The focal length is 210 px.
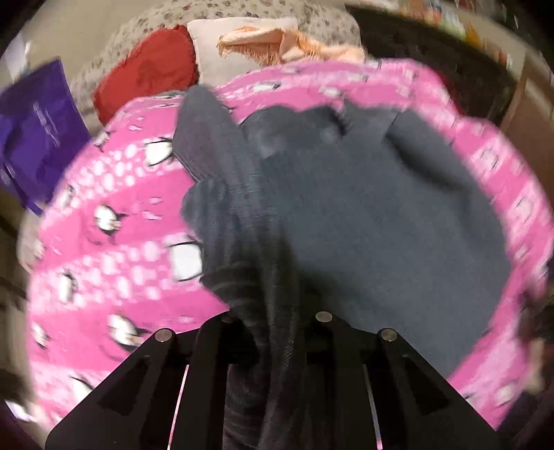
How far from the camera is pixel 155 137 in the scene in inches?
9.19

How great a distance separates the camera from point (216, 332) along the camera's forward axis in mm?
71

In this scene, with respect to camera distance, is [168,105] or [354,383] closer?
[354,383]

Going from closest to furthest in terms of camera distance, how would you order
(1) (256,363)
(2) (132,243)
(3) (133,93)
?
(1) (256,363) < (2) (132,243) < (3) (133,93)

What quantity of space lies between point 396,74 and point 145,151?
0.610 m

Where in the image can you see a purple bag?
(38, 125)

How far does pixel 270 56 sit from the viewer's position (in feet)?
1.686

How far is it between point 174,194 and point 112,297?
13.9 centimetres

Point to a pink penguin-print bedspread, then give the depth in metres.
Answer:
[114, 242], 0.201 metres

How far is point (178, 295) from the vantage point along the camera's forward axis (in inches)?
7.29

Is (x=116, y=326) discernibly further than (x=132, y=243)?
No

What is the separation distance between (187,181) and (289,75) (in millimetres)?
318

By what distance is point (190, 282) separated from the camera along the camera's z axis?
191mm

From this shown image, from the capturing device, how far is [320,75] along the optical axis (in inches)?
13.67

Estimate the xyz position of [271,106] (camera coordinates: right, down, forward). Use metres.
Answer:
(-0.003, -0.143, 0.226)

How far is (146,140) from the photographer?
0.230 metres

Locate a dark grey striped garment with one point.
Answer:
[364,215]

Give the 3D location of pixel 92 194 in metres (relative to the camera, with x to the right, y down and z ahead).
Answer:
(-0.246, -0.044, 0.208)

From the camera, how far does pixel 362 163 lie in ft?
0.557

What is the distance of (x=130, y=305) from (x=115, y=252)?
0.066 metres
